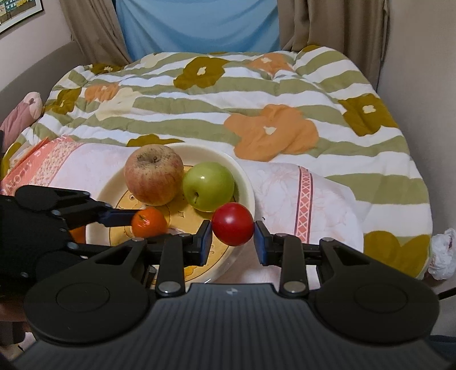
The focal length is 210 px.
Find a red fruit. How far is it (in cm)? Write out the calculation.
Pixel: (233, 223)
Endpoints: (220, 206), (246, 242)
Size in pixels = sqrt((246 - 220)^2 + (242 - 206)^2) = 44 px
Physical size: about 2.9 cm
Depth = focal length * physical size / size in pixels = 210 * 2.9 / 44 = 13.8 cm
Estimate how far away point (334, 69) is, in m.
0.752
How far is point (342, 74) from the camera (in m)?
0.729
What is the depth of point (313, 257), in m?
0.089
